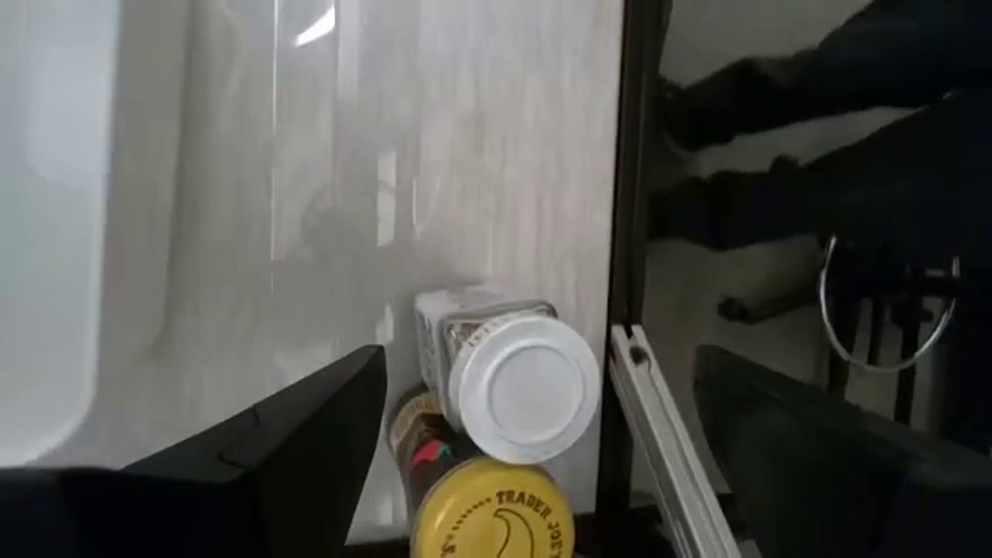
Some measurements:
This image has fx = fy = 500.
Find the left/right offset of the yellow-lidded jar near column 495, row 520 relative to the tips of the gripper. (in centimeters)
1.1 centimeters to the left.
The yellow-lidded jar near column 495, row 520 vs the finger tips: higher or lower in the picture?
In the picture, the yellow-lidded jar near column 495, row 520 appears lower than the finger tips.
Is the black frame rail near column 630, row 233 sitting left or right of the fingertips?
Hmm, right.
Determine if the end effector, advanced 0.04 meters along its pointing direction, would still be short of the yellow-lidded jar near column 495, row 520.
No
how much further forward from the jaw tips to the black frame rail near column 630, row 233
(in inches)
7.3 inches from the fingertips.
